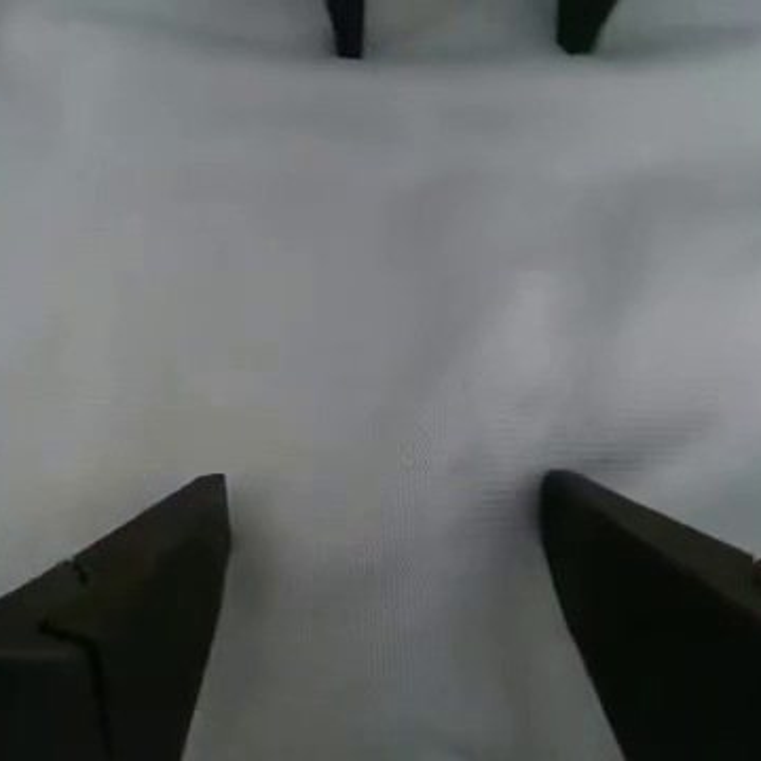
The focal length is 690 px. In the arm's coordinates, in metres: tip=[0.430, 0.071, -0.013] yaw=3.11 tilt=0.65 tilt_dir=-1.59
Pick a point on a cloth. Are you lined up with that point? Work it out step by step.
Cloth: at (400, 277)
Going straight down, the gripper lands at: (381, 500)
Gap right in the picture ≈ 0.003 m
Gap up in the picture ≈ 0.036 m
Picture right, in the arm's axes = (cos(yaw), sin(yaw)) = (cos(3.11), sin(3.11)) = (-1.000, 0.032)
Picture up, in the arm's axes = (-sin(yaw), cos(yaw)) = (-0.032, -1.000)
Move = gap right * picture right + gap up * picture up = 0.003 * (-1.000, 0.032) + 0.036 * (-0.032, -1.000) = (-0.004, -0.036) m
New position = tip + move = (0.430, 0.071) + (-0.004, -0.036) = (0.426, 0.035) m
Distance to move = sqrt((-0.004)^2 + (-0.036)^2) = 0.036 m
Lined up (within 0.02 m)? 0.036 >= 0.02, so no
